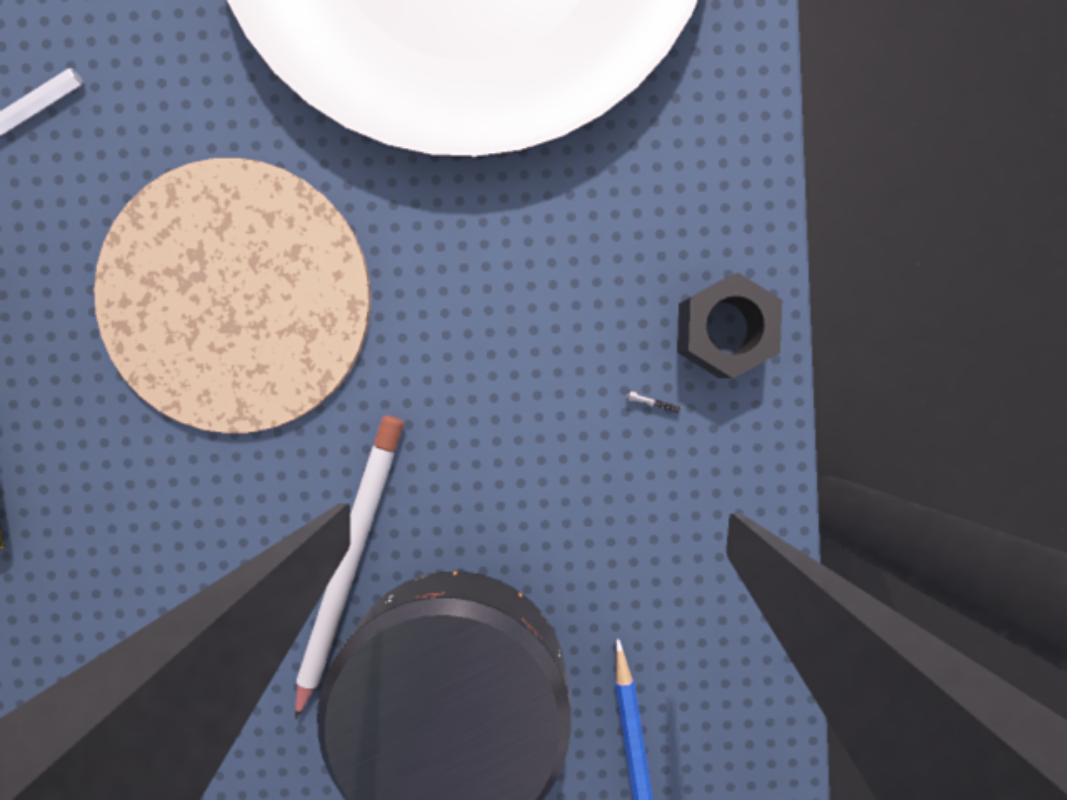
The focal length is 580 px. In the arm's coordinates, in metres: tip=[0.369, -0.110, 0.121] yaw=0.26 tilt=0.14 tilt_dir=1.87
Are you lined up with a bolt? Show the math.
Bolt: pixel (652, 402)
Spot straight below the gripper: (537, 477)
Offset right in the picture ≈ 0.043 m
Offset up in the picture ≈ 0.030 m
Picture right, in the arm's axes = (cos(yaw), sin(yaw)) = (cos(0.26), sin(0.26)) = (0.966, 0.257)
Picture up, in the arm's axes = (-sin(yaw), cos(yaw)) = (-0.257, 0.966)
Move = offset right × picture right + offset up × picture up = 0.043 × (0.966, 0.257) + 0.030 × (-0.257, 0.966) = (0.034, 0.040) m
New position = tip + move = (0.369, -0.110) + (0.034, 0.040) = (0.403, -0.070) m
Length of the move = √(0.034² + 0.040²) = 0.052 m
Lined up (within 0.02 m)? 0.052 ≥ 0.02, so no
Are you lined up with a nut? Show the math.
Nut: pixel (754, 314)
Spot straight below the gripper: (537, 477)
Offset right in the picture ≈ 0.077 m
Offset up in the picture ≈ 0.063 m
Picture right, in the arm's axes = (cos(yaw), sin(yaw)) = (cos(0.26), sin(0.26)) = (0.966, 0.257)
Picture up, in the arm's axes = (-sin(yaw), cos(yaw)) = (-0.257, 0.966)
Move = offset right × picture right + offset up × picture up = 0.077 × (0.966, 0.257) + 0.063 × (-0.257, 0.966) = (0.058, 0.081) m
New position = tip + move = (0.369, -0.110) + (0.058, 0.081) = (0.427, -0.029) m
Length of the move = √(0.058² + 0.081²) = 0.100 m
Lined up (within 0.02 m)? 0.100 ≥ 0.02, so no
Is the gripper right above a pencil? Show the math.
Pencil: pixel (632, 729)
Spot straight below the gripper: (537, 477)
Offset right in the picture ≈ 0.038 m
Offset up in the picture ≈ -0.093 m
Picture right, in the arm's axes = (cos(yaw), sin(yaw)) = (cos(0.26), sin(0.26)) = (0.966, 0.257)
Picture up, in the arm's axes = (-sin(yaw), cos(yaw)) = (-0.257, 0.966)
Move = offset right × picture right + offset up × picture up = 0.038 × (0.966, 0.257) + (-0.093) × (-0.257, 0.966) = (0.061, -0.080) m
New position = tip + move = (0.369, -0.110) + (0.061, -0.080) = (0.430, -0.190) m
Length of the move = √(0.061² + (-0.080)²) = 0.101 m
Lined up (within 0.02 m)? 0.101 ≥ 0.02, so no
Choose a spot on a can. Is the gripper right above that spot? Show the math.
Can: pixel (447, 695)
Spot straight below the gripper: (537, 477)
Offset right in the picture ≈ -0.028 m
Offset up in the picture ≈ -0.066 m
Picture right, in the arm's axes = (cos(yaw), sin(yaw)) = (cos(0.26), sin(0.26)) = (0.966, 0.257)
Picture up, in the arm's axes = (-sin(yaw), cos(yaw)) = (-0.257, 0.966)
Move = offset right × picture right + offset up × picture up = -0.028 × (0.966, 0.257) + (-0.066) × (-0.257, 0.966) = (-0.010, -0.071) m
New position = tip + move = (0.369, -0.110) + (-0.010, -0.071) = (0.359, -0.181) m
Length of the move = √((-0.010)² + (-0.071)²) = 0.072 m
Lined up (within 0.02 m)? 0.072 ≥ 0.02, so no
